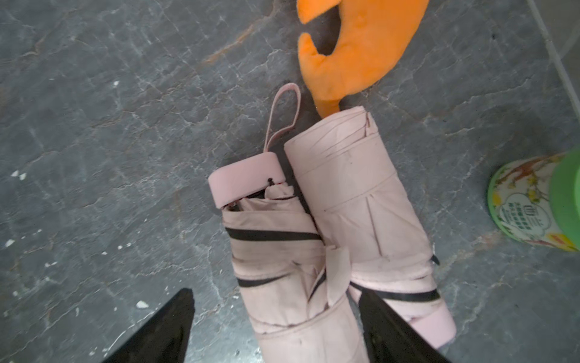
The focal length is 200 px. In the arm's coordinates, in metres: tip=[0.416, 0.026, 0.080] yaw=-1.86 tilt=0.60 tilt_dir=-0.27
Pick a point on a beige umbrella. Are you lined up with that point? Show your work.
Beige umbrella: at (345, 173)
Where the gripper would land if it went straight down: (288, 280)
Offset right in the image ≈ 0.035 m
Offset up in the image ≈ 0.061 m
Image right, in the arm's axes = (cos(yaw), sin(yaw)) = (cos(-1.86), sin(-1.86)) = (-0.285, -0.958)
Image up, in the arm's axes = (-sin(yaw), cos(yaw)) = (0.958, -0.285)
Move = offset right * image right + offset up * image up = 0.035 * (-0.285, -0.958) + 0.061 * (0.958, -0.285) = (0.048, -0.051) m
New position = tip + move = (0.416, 0.026) + (0.048, -0.051) = (0.464, -0.025) m
Length of the move = sqrt(0.048^2 + (-0.051)^2) = 0.070 m
Lined up (within 0.02 m)? 0.070 >= 0.02, so no
